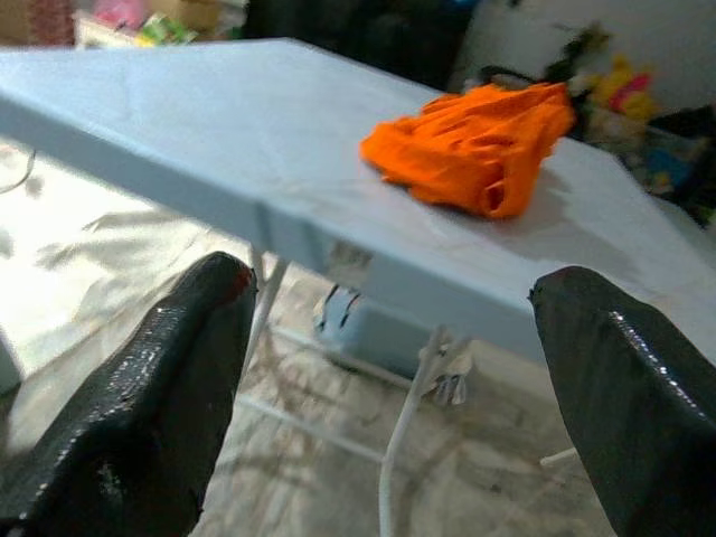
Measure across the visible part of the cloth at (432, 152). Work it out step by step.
Actual size ≈ 16.8 cm
Opposite edges: (363, 154), (549, 150)
Size in pixels = √((549 − 363)² + (154 − 150)²) = 186 px
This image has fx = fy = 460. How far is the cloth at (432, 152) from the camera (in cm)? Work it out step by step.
Distance from the camera = focal length × actual size / size in pixels = 460 × 16.8 / 186 = 41.5 cm
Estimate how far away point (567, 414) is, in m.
0.086
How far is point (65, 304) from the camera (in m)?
1.148
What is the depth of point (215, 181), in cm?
31.7
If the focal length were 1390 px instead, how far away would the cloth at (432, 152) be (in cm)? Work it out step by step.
Distance from the camera = focal length × actual size / size in pixels = 1390 × 16.8 / 186 = 125.5 cm
